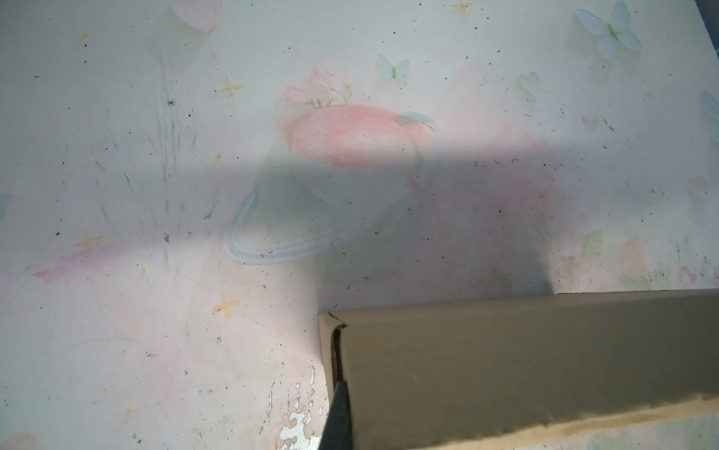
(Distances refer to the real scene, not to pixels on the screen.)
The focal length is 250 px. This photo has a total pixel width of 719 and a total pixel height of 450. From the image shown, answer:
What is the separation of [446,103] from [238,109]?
254 mm

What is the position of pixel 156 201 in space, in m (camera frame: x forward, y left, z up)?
(0.254, 0.194, 0.042)

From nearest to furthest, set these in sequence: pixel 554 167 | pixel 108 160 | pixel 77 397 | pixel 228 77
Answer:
1. pixel 77 397
2. pixel 108 160
3. pixel 228 77
4. pixel 554 167

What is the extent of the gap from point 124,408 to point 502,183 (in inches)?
18.16

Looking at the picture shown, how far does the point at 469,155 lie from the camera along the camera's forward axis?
320mm

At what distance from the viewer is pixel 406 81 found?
0.320 meters

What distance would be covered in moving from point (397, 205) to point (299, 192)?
4.49 inches

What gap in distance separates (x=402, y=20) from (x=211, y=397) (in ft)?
1.529

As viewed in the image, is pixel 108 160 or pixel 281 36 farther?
pixel 281 36

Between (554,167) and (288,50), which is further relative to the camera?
(554,167)

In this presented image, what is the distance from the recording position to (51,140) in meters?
0.247

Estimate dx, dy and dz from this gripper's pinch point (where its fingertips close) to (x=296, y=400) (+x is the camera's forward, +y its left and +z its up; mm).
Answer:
(155, 51, -91)

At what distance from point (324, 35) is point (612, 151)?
0.424 metres

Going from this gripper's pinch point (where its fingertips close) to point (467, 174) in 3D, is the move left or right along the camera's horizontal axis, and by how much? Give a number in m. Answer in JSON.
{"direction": "right", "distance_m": 0.149}

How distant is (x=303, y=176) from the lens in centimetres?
28.1

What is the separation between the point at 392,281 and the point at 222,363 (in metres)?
0.187

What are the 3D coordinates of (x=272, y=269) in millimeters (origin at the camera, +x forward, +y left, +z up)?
(262, 81, -23)

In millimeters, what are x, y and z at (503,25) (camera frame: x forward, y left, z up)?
(358, -219, 292)

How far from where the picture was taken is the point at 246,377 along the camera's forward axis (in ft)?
0.805

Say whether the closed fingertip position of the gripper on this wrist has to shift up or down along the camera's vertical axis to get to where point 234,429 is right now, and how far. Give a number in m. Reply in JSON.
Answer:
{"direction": "down", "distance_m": 0.111}

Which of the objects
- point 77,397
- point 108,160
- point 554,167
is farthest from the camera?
point 554,167

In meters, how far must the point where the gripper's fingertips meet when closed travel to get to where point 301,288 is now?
0.178

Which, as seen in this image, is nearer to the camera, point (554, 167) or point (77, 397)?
point (77, 397)

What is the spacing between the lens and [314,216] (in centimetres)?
27.7

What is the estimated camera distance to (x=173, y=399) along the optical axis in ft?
0.767

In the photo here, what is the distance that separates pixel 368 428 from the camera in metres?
0.071

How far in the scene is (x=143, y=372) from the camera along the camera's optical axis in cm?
23.3
